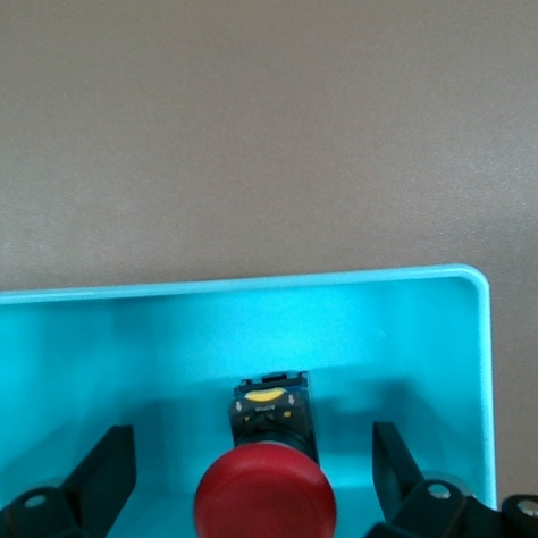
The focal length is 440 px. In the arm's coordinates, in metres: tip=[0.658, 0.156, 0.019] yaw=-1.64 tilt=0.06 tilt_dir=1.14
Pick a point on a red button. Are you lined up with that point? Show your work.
Red button: pixel (266, 509)
Going straight down, the gripper lands at: (255, 436)
Error right in the image: about 0.009 m
Error up in the image: about 0.004 m
Image right, in the arm's axes = (cos(yaw), sin(yaw)) = (cos(-1.64), sin(-1.64)) = (-0.069, -0.998)
Image up, in the arm's axes = (-sin(yaw), cos(yaw)) = (0.998, -0.069)
Move = error right * image right + error up * image up = 0.009 * (-0.069, -0.998) + 0.004 * (0.998, -0.069) = (0.003, -0.009) m
Goal = tip + move = (0.658, 0.156) + (0.003, -0.009) = (0.661, 0.147) m
Length of the move = sqrt(0.003^2 + (-0.009)^2) = 0.009 m
Lined up (within 0.02 m)? 0.009 < 0.02, so yes
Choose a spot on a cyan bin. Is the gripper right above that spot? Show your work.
Cyan bin: pixel (223, 334)
Going straight down, the gripper lands at: (255, 436)
Error right in the image: about -0.016 m
Error up in the image: about 0.033 m
Image right, in the arm's axes = (cos(yaw), sin(yaw)) = (cos(-1.64), sin(-1.64)) = (-0.069, -0.998)
Image up, in the arm's axes = (-sin(yaw), cos(yaw)) = (0.998, -0.069)
Move = error right * image right + error up * image up = -0.016 * (-0.069, -0.998) + 0.033 * (0.998, -0.069) = (0.034, 0.014) m
Goal = tip + move = (0.658, 0.156) + (0.034, 0.014) = (0.692, 0.170) m
Length of the move = sqrt(0.034^2 + 0.014^2) = 0.037 m
Lined up (within 0.02 m)? 0.037 >= 0.02, so no
